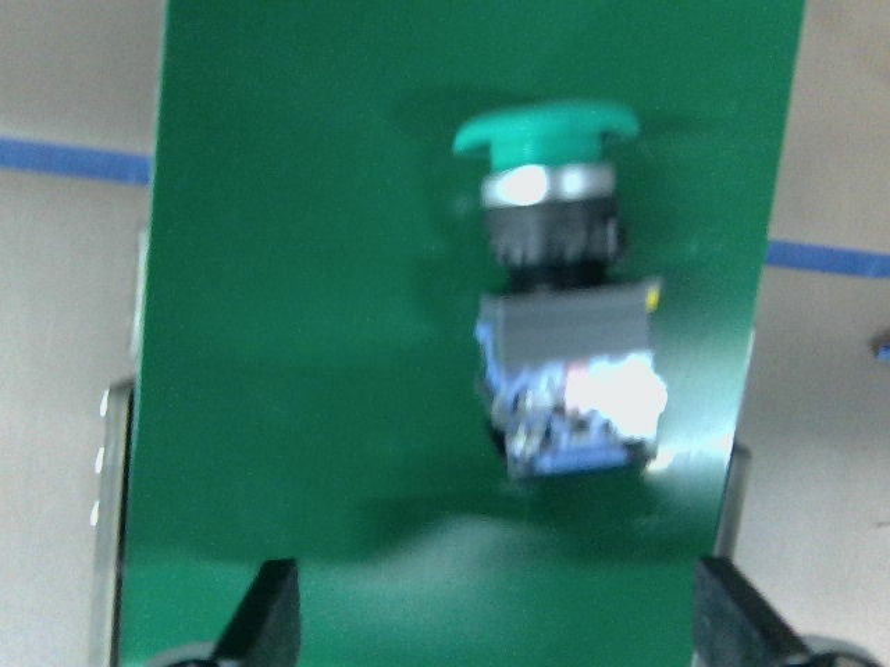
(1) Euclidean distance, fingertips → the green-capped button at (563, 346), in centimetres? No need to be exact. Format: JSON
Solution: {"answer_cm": 6}
